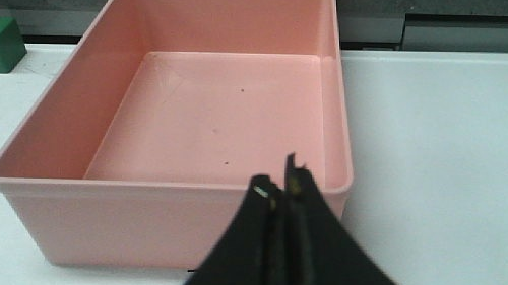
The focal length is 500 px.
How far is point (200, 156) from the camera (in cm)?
47.8
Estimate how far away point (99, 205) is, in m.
0.333
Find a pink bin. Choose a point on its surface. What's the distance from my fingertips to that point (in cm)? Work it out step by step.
Where the fingertips would meet: pixel (285, 211), depth ≈ 11.7 cm
Pink bin: pixel (180, 193), depth ≈ 32.1 cm
Forward = object depth - fingertip depth = 32.1 - 11.7 = 20.4 cm
Right of the fingertips ≈ -6.2 cm
Down from the fingertips ≈ 4.4 cm
Total distance = √(forward² + right² + down²) = √(20.4² + (-6.2)² + 4.4²) = 21.8 cm
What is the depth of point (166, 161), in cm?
47.1
